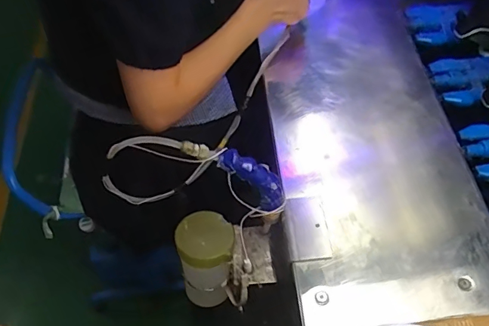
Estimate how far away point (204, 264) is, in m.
0.56
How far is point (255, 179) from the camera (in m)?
0.47
